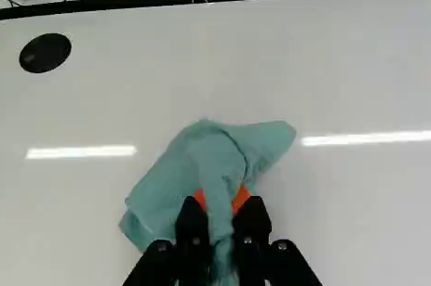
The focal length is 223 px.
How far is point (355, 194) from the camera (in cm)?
28.6
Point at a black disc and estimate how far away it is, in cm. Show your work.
Position in the image: (45, 53)
Edges: (20, 65), (69, 41)
Size in pixels = √((69 - 20)² + (65 - 41)²) = 55 px
Real size ≈ 9.1 cm
Depth = focal length · real size / size in pixels = 223 · 9.1 / 55 = 36.9 cm
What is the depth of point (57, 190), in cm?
29.7
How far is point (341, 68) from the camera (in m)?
0.36
